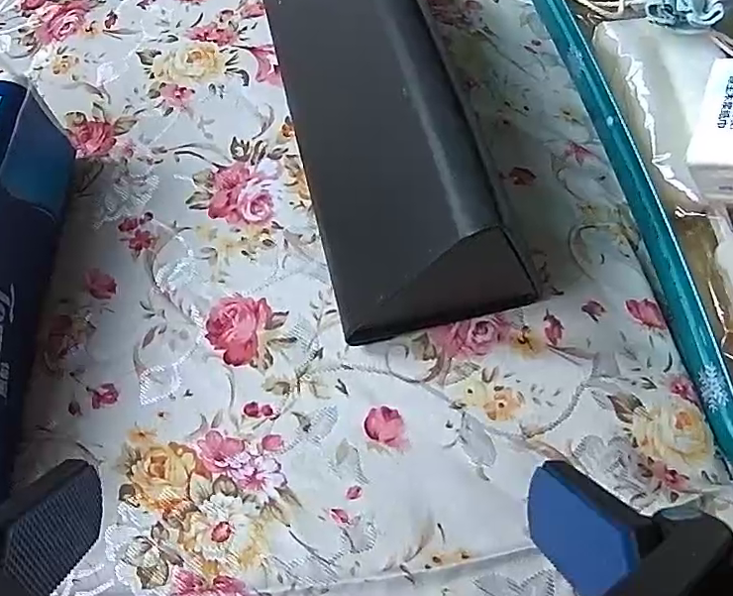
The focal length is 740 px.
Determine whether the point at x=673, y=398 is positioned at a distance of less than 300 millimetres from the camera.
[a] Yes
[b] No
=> a
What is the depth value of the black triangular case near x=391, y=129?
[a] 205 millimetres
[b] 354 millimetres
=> a
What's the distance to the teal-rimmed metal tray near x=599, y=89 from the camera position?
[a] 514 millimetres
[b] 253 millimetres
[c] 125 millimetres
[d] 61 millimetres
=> b
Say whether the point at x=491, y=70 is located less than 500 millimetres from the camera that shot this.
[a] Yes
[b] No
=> a
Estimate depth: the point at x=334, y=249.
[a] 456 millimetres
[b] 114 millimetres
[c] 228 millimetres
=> c
